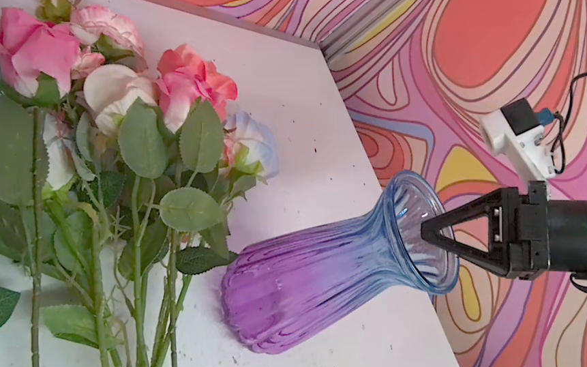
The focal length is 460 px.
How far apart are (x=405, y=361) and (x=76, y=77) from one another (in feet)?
1.728

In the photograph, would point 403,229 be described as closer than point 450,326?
Yes

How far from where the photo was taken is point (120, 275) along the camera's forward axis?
395 mm

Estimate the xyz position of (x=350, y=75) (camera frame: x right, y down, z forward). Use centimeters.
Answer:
(12.2, -20.8, 92.3)

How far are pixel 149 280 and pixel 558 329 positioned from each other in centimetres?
62.8

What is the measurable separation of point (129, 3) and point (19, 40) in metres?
0.253

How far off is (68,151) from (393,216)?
0.261 meters

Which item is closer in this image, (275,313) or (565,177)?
(275,313)

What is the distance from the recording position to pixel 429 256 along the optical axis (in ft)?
1.281

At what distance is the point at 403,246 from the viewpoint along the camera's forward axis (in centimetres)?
36.2

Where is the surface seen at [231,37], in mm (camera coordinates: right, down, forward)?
(-84, -200, 686)

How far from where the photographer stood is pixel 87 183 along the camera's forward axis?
1.314 ft

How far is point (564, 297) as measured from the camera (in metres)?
0.683

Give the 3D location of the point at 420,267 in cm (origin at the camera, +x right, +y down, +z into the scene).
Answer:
(11.2, 6.7, 38.1)

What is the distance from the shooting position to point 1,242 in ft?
1.201

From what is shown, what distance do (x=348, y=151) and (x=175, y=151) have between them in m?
0.423

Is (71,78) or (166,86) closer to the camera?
(71,78)

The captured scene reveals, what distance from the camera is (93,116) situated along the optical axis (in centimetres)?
40.5

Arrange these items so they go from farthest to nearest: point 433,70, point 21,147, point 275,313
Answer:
1. point 433,70
2. point 275,313
3. point 21,147

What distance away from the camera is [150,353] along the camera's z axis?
40.9 cm

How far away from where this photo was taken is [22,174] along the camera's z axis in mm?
358

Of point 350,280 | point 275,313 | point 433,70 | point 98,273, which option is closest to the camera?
point 98,273

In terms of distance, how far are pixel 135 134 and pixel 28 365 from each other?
172 millimetres
